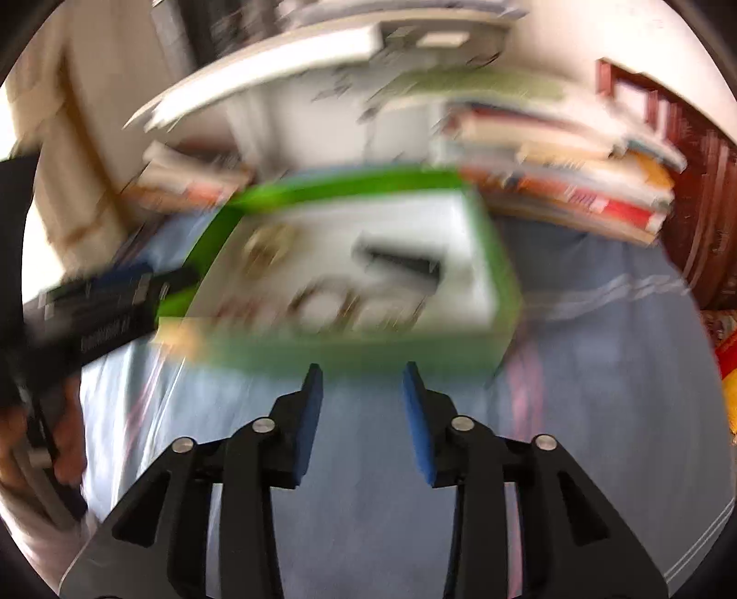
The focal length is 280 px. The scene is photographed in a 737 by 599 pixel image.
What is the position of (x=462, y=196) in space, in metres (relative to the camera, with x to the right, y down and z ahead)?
(0.101, -0.106, 0.268)

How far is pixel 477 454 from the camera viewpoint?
6.1 centimetres

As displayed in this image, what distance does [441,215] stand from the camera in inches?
12.54

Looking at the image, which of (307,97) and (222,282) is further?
(307,97)

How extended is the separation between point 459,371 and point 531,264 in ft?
0.485

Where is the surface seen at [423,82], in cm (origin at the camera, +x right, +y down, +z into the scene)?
(6.6, -24.5, 24.6)

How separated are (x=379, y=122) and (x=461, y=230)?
1.044 feet

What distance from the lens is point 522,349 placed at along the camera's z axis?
198 mm

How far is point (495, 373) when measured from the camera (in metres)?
0.193

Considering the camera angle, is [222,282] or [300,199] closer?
[222,282]

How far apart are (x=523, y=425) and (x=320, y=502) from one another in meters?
0.150

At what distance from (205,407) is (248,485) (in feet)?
0.669

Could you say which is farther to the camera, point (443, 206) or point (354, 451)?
point (443, 206)

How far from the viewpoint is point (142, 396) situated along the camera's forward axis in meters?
0.223

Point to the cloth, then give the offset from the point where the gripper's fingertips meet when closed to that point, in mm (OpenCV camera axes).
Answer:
(599, 369), offset (194, 22, 40)

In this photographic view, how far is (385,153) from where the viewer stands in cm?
51.1

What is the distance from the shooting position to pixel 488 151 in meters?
0.263

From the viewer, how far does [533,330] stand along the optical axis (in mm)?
208
